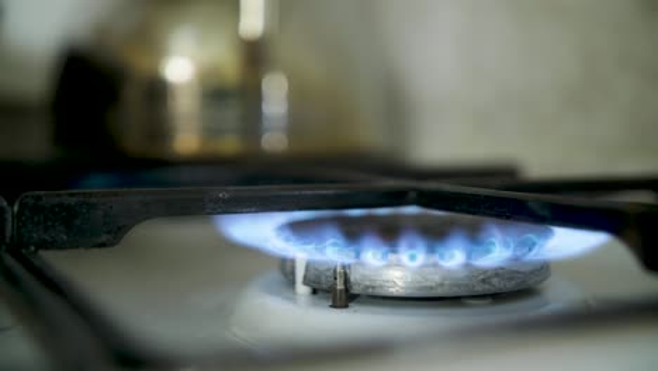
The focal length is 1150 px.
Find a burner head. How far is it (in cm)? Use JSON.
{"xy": [421, 255], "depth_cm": 31.1}
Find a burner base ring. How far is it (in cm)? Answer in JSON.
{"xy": [423, 278], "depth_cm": 30.2}
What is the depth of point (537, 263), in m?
0.316
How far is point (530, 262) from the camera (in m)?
0.315
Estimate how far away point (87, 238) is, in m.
0.309
